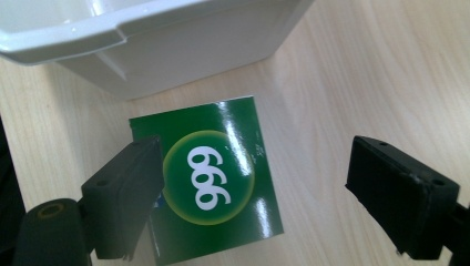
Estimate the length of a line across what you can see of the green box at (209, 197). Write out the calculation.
Real size ≈ 8.4 cm
Opposite edges: (192, 108), (220, 249)
Size in pixels = sqrt((220 - 192)^2 + (249 - 108)^2) = 144 px
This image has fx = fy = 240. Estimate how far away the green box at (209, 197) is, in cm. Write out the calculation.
Distance = focal length * real size / size in pixels = 240 * 8.4 / 144 = 14.0 cm
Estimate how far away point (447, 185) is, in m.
0.063
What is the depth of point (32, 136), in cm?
20.3
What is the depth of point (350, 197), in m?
0.228
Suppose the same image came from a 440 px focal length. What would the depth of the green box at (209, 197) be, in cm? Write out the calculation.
Distance = focal length * real size / size in pixels = 440 * 8.4 / 144 = 25.7 cm
